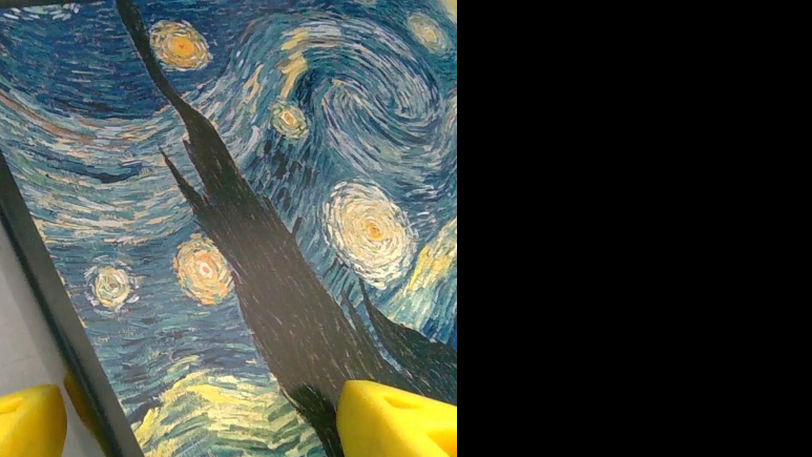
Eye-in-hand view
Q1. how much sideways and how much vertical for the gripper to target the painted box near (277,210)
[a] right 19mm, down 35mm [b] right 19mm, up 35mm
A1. b

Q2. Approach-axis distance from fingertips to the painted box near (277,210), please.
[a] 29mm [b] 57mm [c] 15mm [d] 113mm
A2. a

